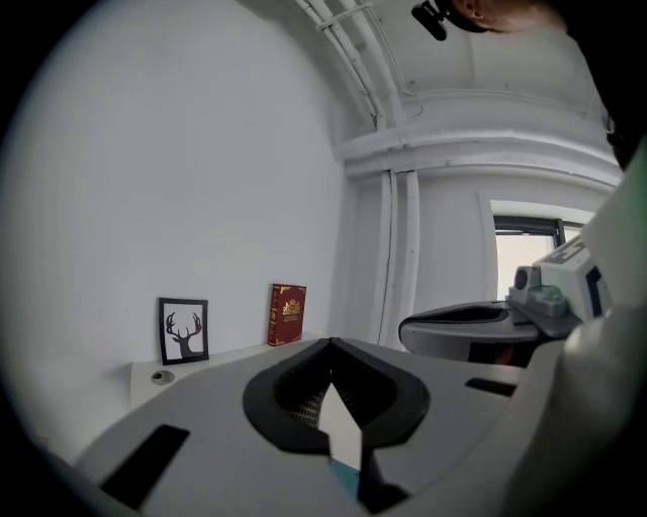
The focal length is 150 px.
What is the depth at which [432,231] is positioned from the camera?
96.6 centimetres

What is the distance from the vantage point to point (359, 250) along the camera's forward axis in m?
1.27

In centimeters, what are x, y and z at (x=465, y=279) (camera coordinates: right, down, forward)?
(93.6, 12.6, 80.5)

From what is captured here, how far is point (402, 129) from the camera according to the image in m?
0.72

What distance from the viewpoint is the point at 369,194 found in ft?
4.30

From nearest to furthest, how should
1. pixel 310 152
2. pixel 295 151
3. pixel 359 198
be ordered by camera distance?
pixel 295 151 → pixel 310 152 → pixel 359 198

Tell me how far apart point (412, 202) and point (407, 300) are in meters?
0.67

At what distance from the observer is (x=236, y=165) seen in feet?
1.53

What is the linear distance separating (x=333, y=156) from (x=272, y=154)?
2.027 feet

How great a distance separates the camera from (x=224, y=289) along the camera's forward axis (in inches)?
18.45

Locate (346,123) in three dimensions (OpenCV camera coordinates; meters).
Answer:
(0.205, -1.362, 1.203)

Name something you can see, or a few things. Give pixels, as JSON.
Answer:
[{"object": "blue cover", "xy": [347, 483]}]

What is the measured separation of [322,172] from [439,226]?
0.91 m

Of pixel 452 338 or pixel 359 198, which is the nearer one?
pixel 452 338

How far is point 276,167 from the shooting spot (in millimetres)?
622

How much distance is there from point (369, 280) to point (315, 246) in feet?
1.80

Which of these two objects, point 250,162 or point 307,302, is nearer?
point 250,162

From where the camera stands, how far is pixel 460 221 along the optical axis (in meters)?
0.86
